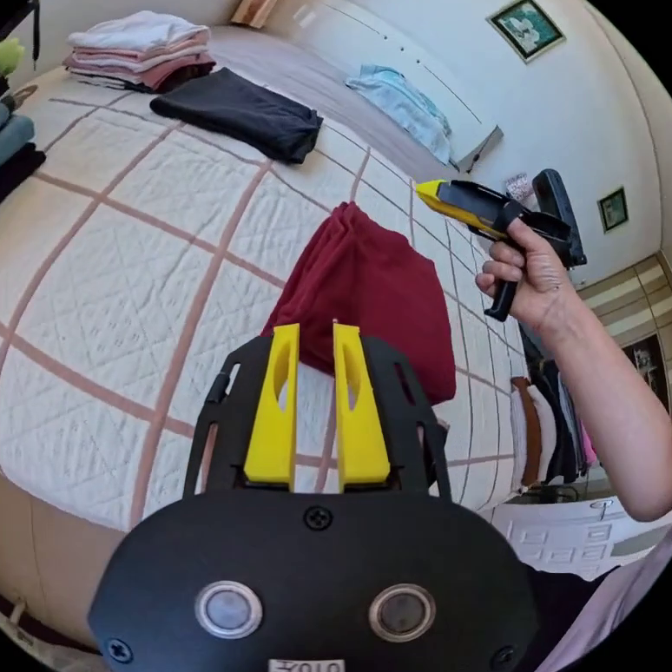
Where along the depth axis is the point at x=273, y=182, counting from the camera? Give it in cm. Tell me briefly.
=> In camera coordinates, the point at x=273, y=182 has a depth of 31.0 cm.
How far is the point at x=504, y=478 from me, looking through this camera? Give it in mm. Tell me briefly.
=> Measured from the camera, the point at x=504, y=478 is 505 mm away.
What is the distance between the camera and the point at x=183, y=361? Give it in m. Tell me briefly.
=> The distance between the lens and the point at x=183, y=361 is 0.187 m.
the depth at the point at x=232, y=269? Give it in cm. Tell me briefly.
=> The estimated depth of the point at x=232, y=269 from the camera is 23.9 cm.
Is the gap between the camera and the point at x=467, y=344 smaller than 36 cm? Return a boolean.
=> False
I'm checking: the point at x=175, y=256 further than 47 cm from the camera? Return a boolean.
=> False
